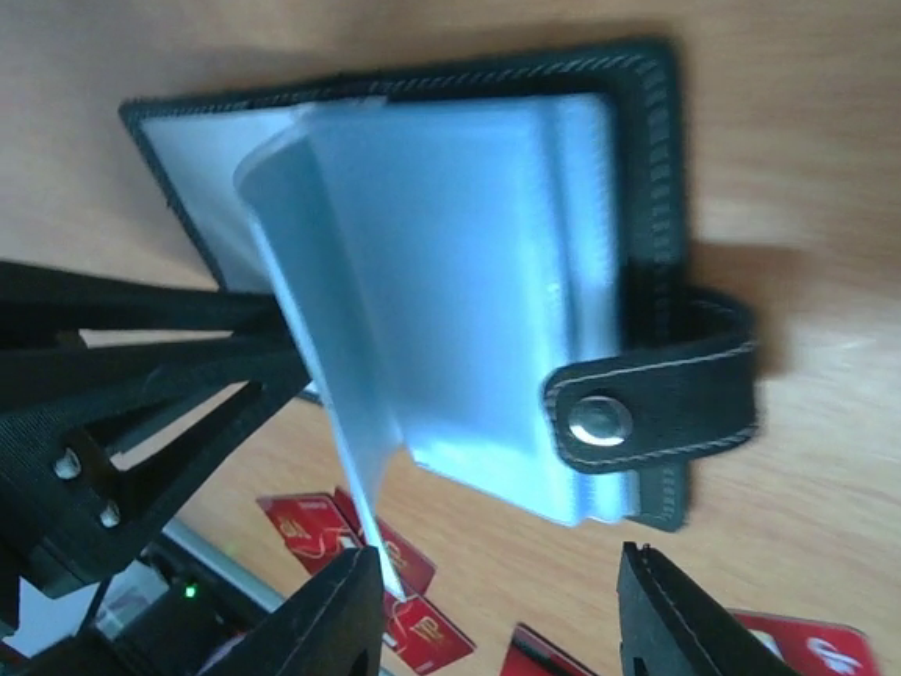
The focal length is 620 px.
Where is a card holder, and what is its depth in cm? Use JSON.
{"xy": [463, 232], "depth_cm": 11.8}
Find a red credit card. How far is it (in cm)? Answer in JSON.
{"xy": [423, 636], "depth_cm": 28.9}
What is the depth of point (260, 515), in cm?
33.3
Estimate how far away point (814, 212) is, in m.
0.093
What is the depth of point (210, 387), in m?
0.157
